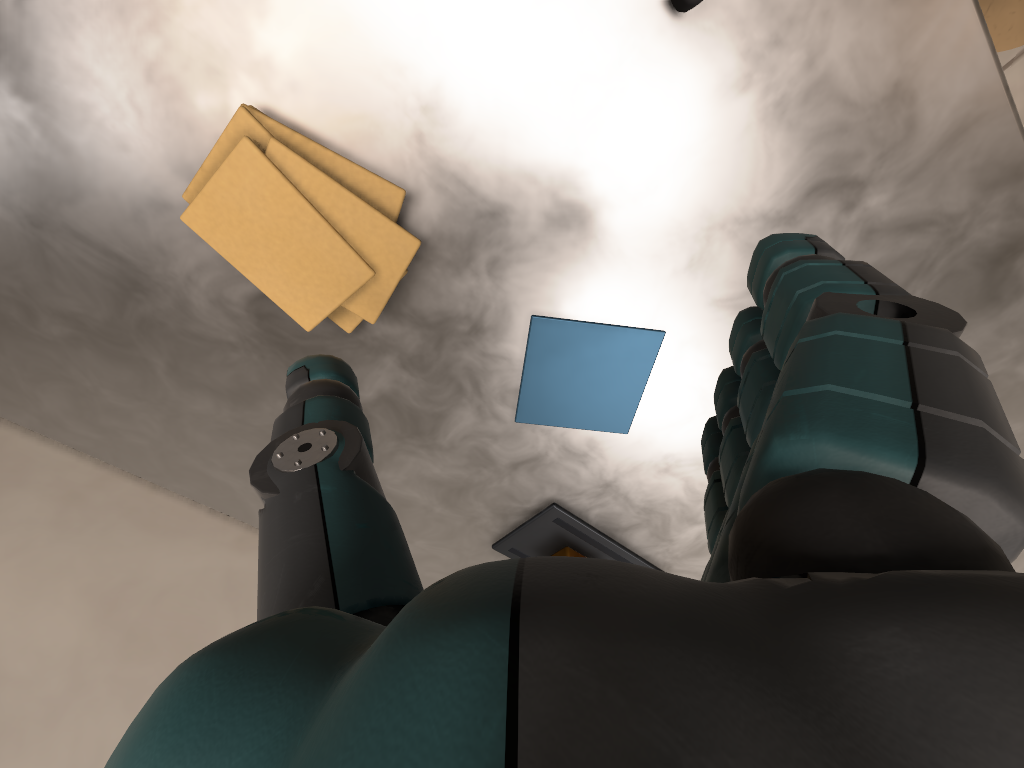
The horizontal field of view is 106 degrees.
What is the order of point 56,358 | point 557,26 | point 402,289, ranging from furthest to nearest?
point 56,358 > point 402,289 > point 557,26

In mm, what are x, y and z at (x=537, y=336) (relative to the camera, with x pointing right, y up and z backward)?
(25, 46, -370)

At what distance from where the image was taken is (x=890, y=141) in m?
0.280

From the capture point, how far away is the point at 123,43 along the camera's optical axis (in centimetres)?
26.0

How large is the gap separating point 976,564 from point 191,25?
1.380 ft

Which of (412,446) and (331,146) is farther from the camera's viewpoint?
(412,446)

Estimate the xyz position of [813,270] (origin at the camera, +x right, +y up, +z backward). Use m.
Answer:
(0.080, 0.030, -0.102)

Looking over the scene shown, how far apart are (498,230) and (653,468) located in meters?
0.331

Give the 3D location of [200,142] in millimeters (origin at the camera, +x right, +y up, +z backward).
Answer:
(-235, 182, -290)

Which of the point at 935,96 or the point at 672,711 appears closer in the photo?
the point at 672,711

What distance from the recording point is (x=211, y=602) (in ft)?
5.412

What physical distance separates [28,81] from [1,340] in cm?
27.1

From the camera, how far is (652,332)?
365mm

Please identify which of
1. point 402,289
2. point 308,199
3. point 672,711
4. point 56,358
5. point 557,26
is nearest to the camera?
point 672,711

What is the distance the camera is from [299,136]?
27.4cm

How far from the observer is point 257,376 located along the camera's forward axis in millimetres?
407

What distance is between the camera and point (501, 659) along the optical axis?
1.03 inches

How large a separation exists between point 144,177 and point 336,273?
0.165 metres

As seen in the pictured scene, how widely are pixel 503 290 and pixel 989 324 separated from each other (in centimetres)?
45.2

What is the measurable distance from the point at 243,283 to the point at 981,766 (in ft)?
1.450

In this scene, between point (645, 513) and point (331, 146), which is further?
point (645, 513)

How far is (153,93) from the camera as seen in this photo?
0.900ft

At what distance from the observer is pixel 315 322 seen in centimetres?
33.8
